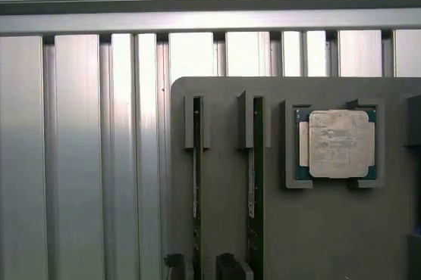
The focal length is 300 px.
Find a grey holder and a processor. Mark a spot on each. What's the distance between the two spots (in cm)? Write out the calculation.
Grey holder: pixel (318, 234), depth ≈ 20.1 cm
Processor: pixel (336, 143), depth ≈ 18.7 cm
Difference across the image ≈ 6.1 cm
Depth difference = 20.1 - 18.7 = 1.4 cm
Distance = √(difference across the image² + depth difference²) = √(6.1² + 1.4²) = 6.3 cm
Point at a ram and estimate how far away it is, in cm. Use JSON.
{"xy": [197, 196], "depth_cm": 18.8}
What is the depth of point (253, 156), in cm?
18.6
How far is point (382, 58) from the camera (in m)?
0.211
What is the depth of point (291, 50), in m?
0.209
